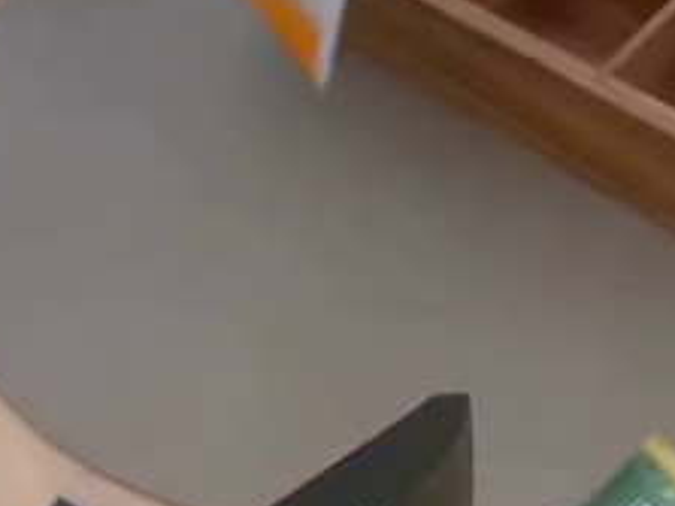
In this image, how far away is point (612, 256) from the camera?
1.033 feet

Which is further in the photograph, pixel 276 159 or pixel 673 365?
pixel 276 159

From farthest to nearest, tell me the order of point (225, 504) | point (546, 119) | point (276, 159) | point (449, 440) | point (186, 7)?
point (186, 7) > point (276, 159) > point (546, 119) > point (225, 504) > point (449, 440)

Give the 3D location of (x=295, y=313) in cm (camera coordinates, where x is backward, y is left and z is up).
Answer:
(-33.1, 1.2, -2.0)

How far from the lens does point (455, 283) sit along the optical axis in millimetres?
323

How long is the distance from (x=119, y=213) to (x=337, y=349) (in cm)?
10.1

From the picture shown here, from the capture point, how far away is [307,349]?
323 millimetres

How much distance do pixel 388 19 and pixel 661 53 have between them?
9.8cm

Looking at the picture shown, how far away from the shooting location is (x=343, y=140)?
368 mm

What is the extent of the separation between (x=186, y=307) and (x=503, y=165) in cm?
11.7

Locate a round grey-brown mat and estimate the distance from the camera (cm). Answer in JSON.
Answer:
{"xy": [164, 295], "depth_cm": 34.8}

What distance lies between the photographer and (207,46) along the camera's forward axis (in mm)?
411

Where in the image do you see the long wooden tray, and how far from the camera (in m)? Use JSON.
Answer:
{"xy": [652, 59], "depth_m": 0.311}

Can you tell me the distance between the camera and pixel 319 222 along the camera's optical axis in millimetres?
349

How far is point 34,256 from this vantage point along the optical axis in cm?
37.0

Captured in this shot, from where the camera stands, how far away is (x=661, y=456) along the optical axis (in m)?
0.27

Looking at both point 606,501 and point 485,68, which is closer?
point 606,501

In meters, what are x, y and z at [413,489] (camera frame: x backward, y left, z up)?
(-0.080, -0.006, -0.019)
